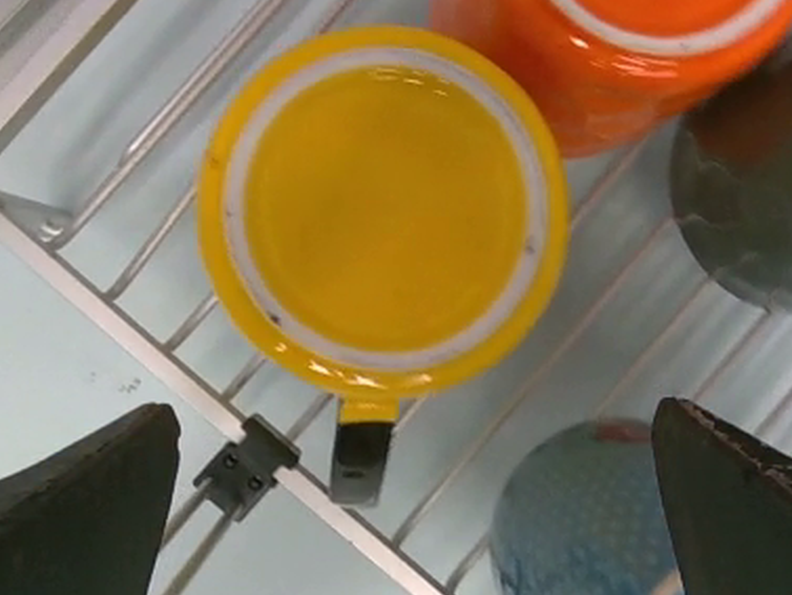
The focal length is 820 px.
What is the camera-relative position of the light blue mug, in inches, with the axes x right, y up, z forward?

1.5, -2.1, 7.7

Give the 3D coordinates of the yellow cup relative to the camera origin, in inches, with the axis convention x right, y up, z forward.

-0.3, 1.1, 6.8

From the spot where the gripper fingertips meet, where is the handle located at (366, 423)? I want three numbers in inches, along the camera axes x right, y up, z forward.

-0.4, -0.2, 1.6

